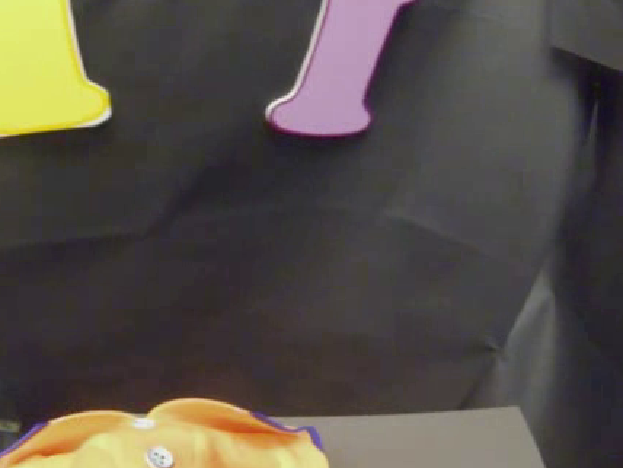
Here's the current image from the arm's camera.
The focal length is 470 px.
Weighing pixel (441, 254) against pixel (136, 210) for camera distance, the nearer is pixel (136, 210).
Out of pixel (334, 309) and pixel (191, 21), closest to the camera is pixel (191, 21).
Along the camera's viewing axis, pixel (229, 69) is 0.478 m out.
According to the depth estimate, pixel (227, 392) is 0.724 m from the camera.
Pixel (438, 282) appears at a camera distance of 0.671 m.
